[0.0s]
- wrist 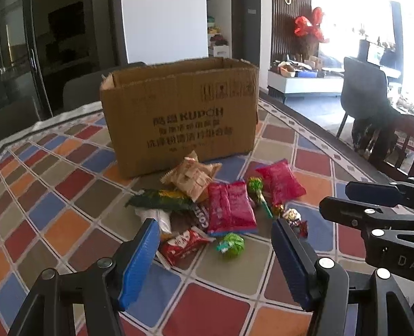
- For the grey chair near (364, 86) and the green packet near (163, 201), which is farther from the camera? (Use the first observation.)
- The grey chair
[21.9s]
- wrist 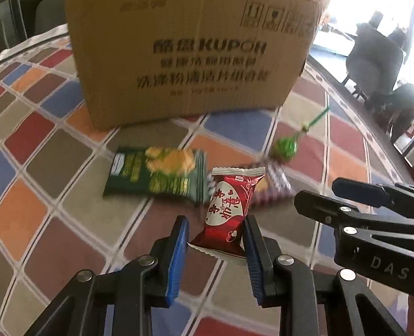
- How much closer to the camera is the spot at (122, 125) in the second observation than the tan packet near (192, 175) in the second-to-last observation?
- 0.059 m
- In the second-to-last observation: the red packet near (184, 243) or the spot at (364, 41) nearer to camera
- The red packet near (184, 243)
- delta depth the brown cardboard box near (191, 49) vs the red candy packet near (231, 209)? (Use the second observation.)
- About 0.042 m
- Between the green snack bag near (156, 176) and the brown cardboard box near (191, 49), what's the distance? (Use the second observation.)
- About 0.111 m
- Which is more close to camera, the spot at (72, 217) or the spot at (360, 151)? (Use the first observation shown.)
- The spot at (72, 217)
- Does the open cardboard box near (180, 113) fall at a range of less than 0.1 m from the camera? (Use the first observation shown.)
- No
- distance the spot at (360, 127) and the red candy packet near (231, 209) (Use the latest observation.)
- About 0.303 m
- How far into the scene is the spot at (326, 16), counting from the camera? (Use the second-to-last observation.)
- About 2.060 m
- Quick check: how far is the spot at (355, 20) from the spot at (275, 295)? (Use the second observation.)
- About 3.802 m
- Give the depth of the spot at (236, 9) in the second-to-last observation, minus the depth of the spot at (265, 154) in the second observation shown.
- 2.587 m
